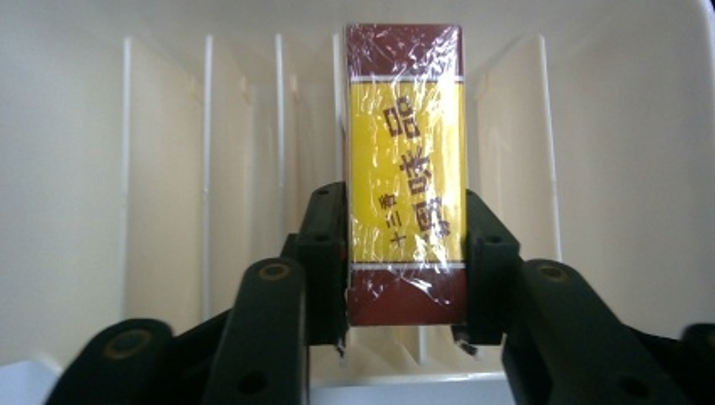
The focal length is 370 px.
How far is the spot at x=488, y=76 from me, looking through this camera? Estimated at 18.2cm.
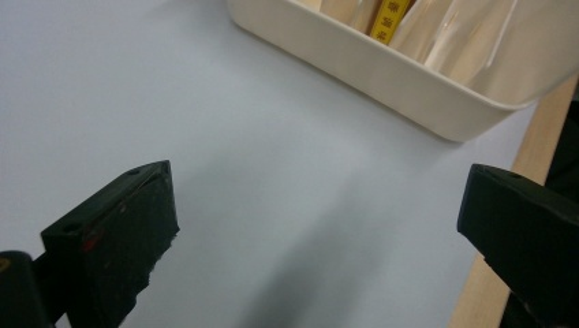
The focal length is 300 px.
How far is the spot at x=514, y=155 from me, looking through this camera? Estimated at 21.3cm.
